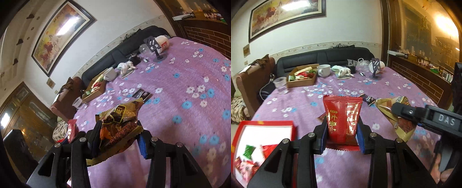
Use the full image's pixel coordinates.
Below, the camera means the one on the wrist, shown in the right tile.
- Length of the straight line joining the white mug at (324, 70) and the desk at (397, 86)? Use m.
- About 0.436 metres.
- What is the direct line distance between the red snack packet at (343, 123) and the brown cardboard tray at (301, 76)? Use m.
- Just about 0.543 metres.
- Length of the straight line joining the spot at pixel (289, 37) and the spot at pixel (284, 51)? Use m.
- That's roughly 0.322 metres.
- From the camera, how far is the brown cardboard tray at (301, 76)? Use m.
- It's about 0.546 metres away.
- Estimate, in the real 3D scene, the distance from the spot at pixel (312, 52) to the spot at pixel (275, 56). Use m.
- I get 0.878 metres.
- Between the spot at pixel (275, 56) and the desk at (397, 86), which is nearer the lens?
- The desk at (397, 86).
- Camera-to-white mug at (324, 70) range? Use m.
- The depth is 0.520 metres.
